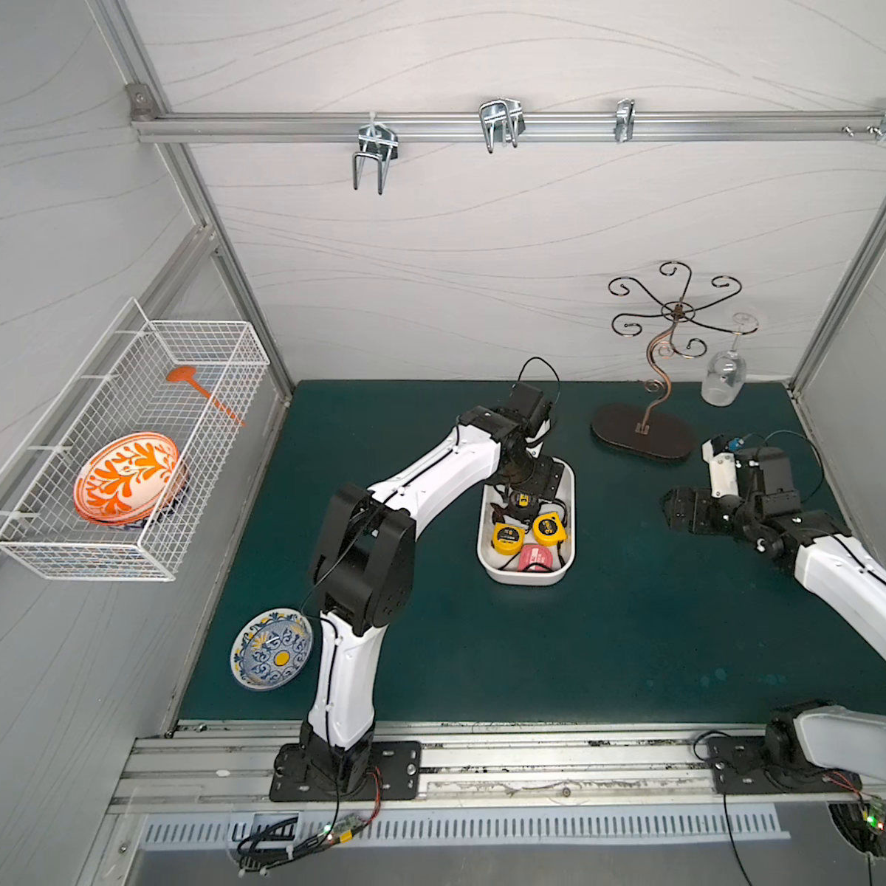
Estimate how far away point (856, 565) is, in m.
0.55
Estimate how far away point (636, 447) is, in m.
1.11
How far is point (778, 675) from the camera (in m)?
0.83
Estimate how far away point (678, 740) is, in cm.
78.6
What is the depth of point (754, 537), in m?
0.66
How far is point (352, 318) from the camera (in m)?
1.12
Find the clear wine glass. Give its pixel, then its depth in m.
(726, 374), 0.966 m
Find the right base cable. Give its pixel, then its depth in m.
(704, 732), 0.760 m
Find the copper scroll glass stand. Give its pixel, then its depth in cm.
(623, 427), 113.6 cm
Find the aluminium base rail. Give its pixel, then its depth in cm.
(748, 757), 75.9 cm
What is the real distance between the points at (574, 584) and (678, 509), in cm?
23.8
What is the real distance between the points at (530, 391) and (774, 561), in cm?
38.1
